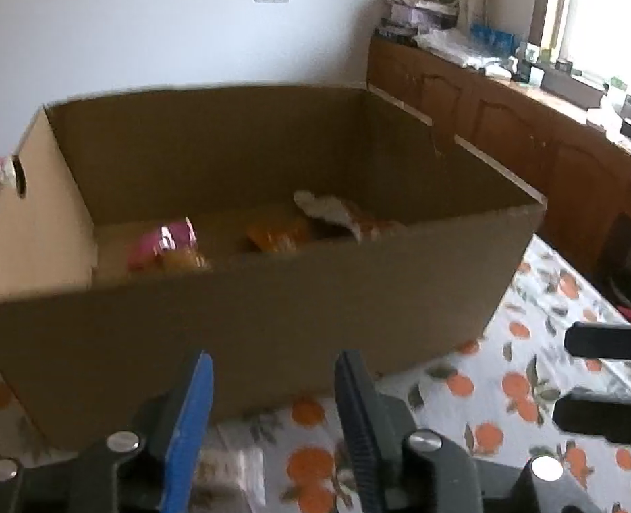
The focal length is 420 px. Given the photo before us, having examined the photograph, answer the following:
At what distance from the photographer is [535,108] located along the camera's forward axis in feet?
4.29

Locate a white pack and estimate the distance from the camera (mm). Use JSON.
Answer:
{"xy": [333, 209], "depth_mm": 384}

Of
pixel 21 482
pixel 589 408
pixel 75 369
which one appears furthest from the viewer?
pixel 75 369

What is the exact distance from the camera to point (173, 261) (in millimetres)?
279

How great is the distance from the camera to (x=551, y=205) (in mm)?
1355

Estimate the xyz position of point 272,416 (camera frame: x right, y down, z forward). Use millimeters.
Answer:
(-24, 95, 232)

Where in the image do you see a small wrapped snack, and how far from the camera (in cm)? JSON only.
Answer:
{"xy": [235, 468], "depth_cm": 18.9}

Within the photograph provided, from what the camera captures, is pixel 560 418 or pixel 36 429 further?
pixel 36 429

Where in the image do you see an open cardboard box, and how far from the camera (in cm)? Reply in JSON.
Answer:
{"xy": [252, 322], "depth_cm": 17.2}

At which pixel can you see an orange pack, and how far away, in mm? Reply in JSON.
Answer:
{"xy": [279, 233], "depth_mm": 365}

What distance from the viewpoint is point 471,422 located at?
0.24 metres

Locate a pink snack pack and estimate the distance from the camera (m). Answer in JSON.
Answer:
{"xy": [171, 241], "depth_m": 0.298}

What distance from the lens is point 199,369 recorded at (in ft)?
0.35

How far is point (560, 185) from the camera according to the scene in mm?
1293

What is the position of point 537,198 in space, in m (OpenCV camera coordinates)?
(0.141, -0.036, 0.234)

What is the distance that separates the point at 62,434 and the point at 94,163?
23.4 centimetres

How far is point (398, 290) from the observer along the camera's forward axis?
0.20 metres

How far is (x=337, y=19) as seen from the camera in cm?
190.3

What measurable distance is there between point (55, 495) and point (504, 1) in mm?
2260

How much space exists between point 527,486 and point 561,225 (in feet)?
5.05

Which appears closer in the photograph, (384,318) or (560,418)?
(560,418)

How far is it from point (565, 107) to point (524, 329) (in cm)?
140.6
